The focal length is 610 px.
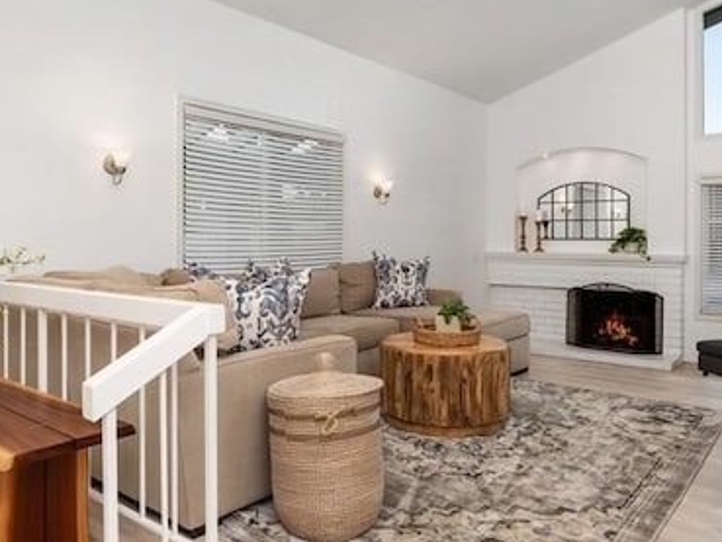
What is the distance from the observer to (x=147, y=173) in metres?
4.01

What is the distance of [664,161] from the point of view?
6.24m

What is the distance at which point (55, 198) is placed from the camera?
3.52 m

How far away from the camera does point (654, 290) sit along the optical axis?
6252 mm

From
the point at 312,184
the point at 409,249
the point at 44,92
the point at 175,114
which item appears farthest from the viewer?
the point at 409,249

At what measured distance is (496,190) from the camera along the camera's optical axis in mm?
7416

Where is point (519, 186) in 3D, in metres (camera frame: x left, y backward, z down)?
(-1.90, -7.28, -1.02)

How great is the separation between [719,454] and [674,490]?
2.34 ft

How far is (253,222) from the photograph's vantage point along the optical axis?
4.84 meters

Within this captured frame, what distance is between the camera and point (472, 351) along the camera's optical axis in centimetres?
367

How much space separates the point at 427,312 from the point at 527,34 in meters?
2.90

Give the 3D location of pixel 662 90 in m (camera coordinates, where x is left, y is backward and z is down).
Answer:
(-3.09, -6.18, -1.85)

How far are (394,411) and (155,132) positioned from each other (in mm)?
2406

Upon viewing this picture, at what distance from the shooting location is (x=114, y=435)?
1606mm

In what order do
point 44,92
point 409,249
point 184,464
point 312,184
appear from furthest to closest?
point 409,249
point 312,184
point 44,92
point 184,464

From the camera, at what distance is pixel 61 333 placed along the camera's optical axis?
2.65 m

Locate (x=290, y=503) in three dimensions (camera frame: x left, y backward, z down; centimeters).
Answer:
(28, -249, 92)

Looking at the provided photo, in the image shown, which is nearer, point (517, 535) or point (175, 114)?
point (517, 535)

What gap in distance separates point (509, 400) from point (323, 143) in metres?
2.71

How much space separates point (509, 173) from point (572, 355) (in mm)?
2266

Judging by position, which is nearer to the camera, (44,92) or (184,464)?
(184,464)

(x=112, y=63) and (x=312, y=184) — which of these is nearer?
(x=112, y=63)

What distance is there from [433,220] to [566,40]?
7.49 feet
